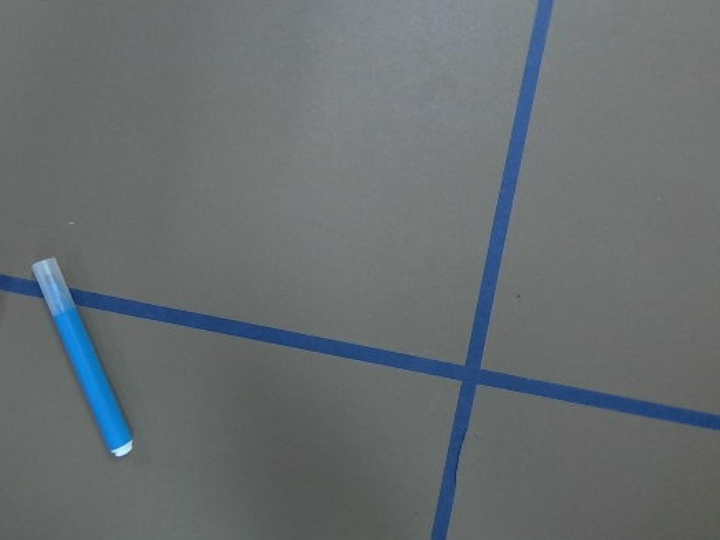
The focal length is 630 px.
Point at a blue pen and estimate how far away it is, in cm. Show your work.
Position in the image: (74, 334)
Edges: (41, 262), (126, 454)
Size in pixels = sqrt((126 - 41)^2 + (454 - 262)^2) = 210 px
Physical size ≈ 13.3 cm
Distance from the camera = focal length * physical size / size in pixels = 630 * 13.3 / 210 = 39.9 cm
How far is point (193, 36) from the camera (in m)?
0.42
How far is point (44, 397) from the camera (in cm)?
41.2
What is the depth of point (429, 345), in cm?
41.8
